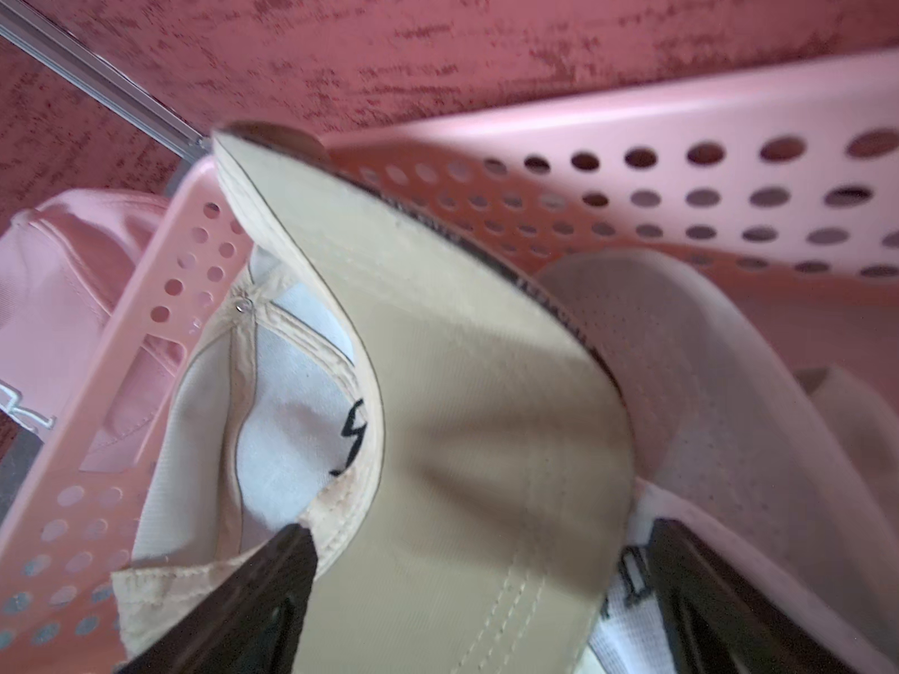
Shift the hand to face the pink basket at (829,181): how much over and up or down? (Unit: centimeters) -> right by 7.9 centimeters, up by 7.8 centimeters
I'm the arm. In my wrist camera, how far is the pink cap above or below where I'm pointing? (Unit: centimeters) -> up by 1.4 centimeters
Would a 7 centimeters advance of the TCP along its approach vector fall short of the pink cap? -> yes
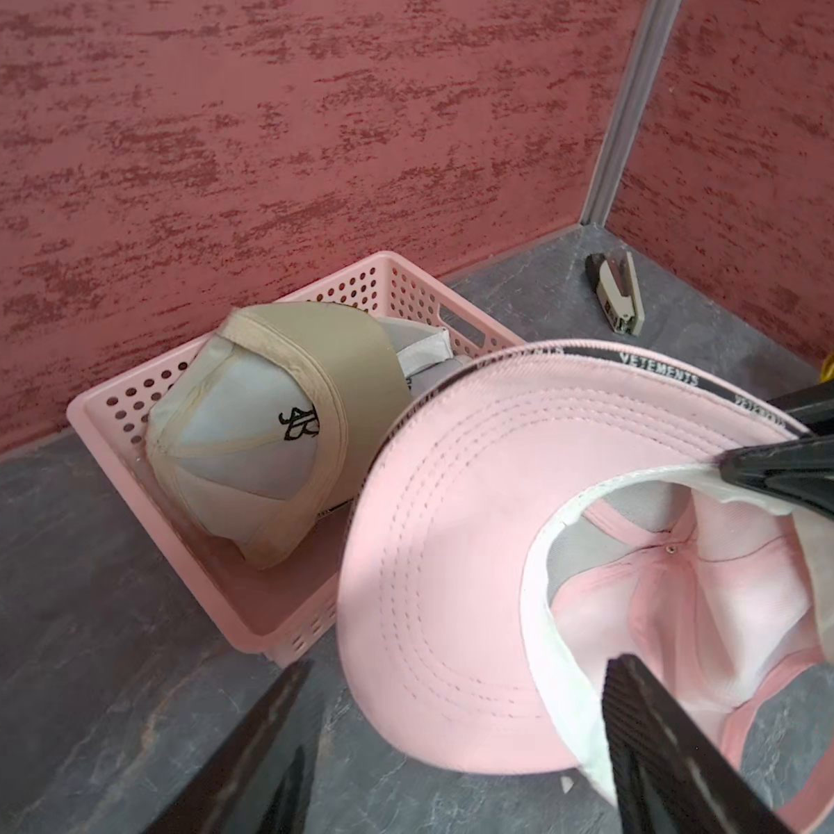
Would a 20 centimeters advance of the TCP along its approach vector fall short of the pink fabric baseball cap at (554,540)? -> no
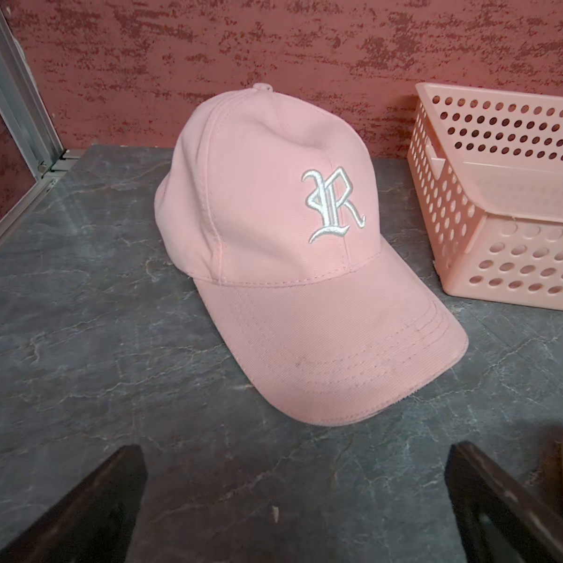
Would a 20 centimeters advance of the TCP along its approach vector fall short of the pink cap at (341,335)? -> no
